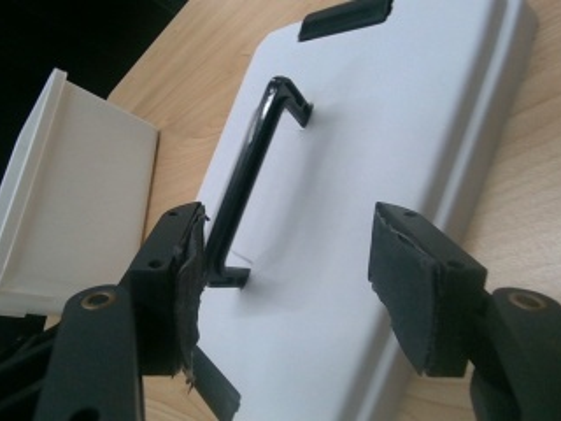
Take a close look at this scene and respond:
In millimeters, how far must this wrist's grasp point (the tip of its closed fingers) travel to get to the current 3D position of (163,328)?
49

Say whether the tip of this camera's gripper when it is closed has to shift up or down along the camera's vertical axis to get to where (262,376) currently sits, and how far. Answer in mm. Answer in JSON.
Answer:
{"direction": "down", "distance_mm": 71}

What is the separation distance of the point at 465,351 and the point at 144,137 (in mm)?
418

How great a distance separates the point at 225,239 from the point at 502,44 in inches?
5.47

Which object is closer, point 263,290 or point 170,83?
point 263,290

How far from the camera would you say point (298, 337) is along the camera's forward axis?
171mm

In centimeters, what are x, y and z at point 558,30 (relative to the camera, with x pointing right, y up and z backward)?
(11.2, 7.3, -16.1)

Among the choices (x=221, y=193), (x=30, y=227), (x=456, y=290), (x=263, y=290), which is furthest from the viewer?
(x=30, y=227)

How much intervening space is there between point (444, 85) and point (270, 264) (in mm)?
113

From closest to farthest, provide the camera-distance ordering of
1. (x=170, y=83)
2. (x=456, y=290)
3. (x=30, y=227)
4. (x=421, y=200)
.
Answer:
(x=456, y=290), (x=421, y=200), (x=30, y=227), (x=170, y=83)

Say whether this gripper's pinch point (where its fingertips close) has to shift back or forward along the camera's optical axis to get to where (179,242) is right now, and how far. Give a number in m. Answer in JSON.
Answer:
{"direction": "back", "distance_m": 0.032}

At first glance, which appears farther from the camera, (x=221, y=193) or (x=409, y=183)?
(x=221, y=193)

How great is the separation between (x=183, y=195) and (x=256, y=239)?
0.17m

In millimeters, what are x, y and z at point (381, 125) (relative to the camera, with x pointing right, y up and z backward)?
(45, 38, -174)

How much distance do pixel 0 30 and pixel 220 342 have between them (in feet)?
4.45

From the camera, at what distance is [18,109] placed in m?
1.12

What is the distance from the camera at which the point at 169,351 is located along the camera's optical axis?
74 mm

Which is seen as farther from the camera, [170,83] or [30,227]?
[170,83]

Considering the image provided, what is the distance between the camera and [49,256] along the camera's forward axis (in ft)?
1.04

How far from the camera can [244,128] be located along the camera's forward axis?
0.26 metres

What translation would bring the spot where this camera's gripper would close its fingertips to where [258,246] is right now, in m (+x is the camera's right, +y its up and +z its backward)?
(-0.014, -0.013, -0.097)

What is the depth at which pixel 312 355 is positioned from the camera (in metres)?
0.16

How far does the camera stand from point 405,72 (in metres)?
0.17

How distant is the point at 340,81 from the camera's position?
0.662ft

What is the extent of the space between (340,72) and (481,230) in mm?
105

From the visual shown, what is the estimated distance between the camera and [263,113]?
0.577 ft

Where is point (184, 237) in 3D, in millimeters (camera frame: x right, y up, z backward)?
(-21, -6, -84)
